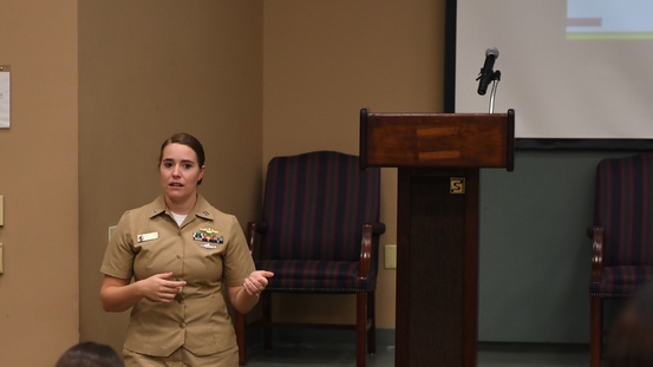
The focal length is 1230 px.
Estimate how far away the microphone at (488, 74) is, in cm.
436.7
